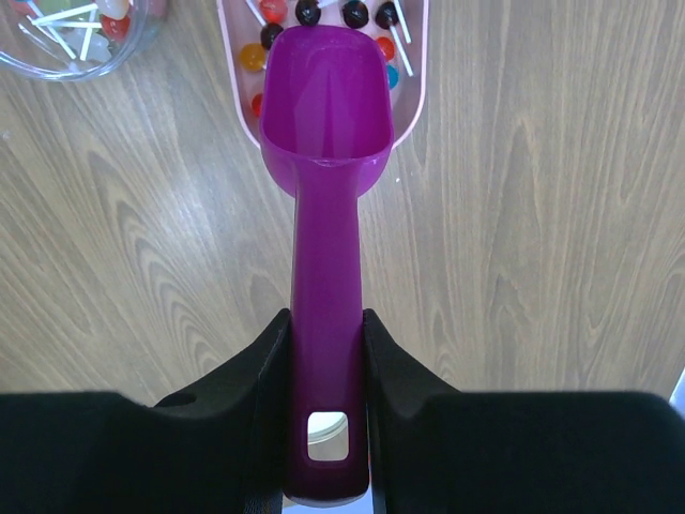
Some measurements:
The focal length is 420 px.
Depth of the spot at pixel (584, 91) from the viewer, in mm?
287 millimetres.
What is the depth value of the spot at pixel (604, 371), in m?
0.48 metres.
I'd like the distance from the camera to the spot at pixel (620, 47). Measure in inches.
11 inches.
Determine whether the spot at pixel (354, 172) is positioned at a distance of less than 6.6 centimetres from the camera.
No.
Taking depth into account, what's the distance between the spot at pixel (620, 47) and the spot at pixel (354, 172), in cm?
25 centimetres.
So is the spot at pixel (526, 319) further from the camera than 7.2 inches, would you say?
Yes.
